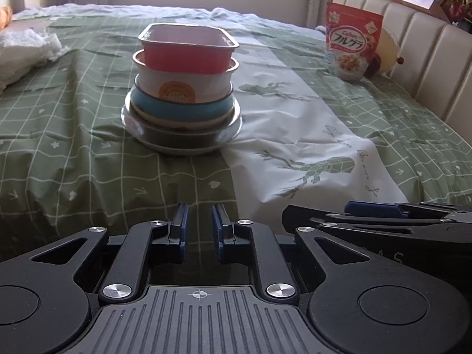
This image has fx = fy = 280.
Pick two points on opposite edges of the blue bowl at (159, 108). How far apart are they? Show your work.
Actual span ≈ 13.3 cm
Edges: (132, 102), (230, 109)
Span in the image = sqrt((230 - 132)^2 + (109 - 102)^2) = 98 px
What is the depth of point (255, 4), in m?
2.221
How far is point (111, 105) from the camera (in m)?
0.481
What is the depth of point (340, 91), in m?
0.690
